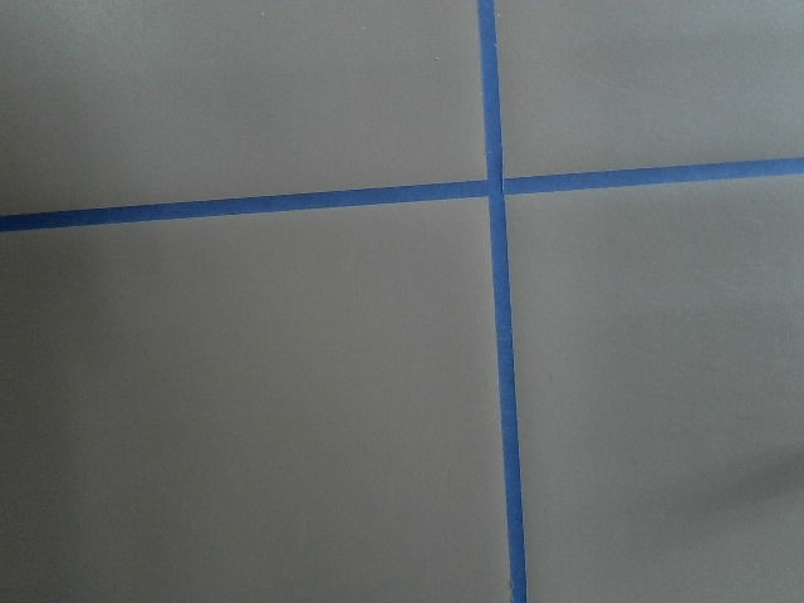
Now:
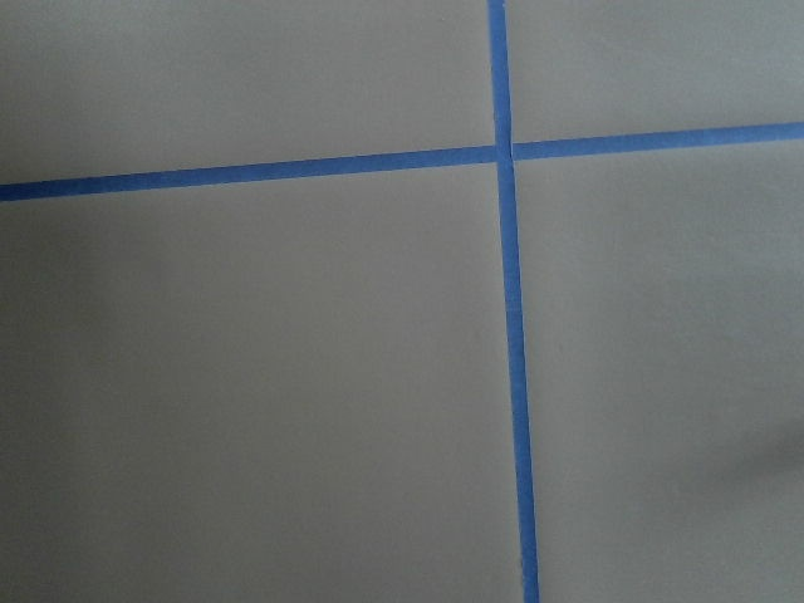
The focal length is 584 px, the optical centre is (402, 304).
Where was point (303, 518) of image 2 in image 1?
[298, 539]
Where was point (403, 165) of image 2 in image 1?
[398, 198]
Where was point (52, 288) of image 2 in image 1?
[56, 315]
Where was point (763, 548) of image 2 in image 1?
[747, 572]
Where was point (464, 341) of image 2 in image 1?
[456, 369]
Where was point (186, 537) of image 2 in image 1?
[185, 557]
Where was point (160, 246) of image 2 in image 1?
[161, 275]
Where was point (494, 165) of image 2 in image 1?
[485, 199]
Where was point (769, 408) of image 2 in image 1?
[753, 436]
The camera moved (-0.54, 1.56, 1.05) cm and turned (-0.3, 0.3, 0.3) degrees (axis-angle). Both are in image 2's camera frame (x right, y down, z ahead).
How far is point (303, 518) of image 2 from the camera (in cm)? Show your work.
In image 1: (298, 539)
Lens distortion: small
Corrected for the turn = (298, 539) rotated by (0.3, -0.3, -0.3) degrees = (296, 536)
Disparity in y = 536 - 518 = 18 px
Pixels from centre = 536 - 304 = 232 px
Depth = (focal length · move down - pixels from centre · move ahead) / disparity = (584 · 1.56 - 232 · 1.05) / 18 = (911.04 - 243.6) / 18 = 667.44 / 18 = 37.1 cm
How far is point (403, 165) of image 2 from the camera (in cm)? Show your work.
In image 1: (398, 198)
Lens distortion: small
Corrected for the turn = (398, 198) rotated by (0.3, -0.3, -0.3) degrees = (394, 195)
Disparity in y = 195 - 165 = 30 px
Pixels from centre = 195 - 304 = -109 px
Depth = (focal length · move down - pixels from centre · move ahead) / disparity = (584 · 1.56 - (-109) · 1.05) / 30 = (911.04 - (-114.45)) / 30 = 1025.49 / 30 = 34.2 cm
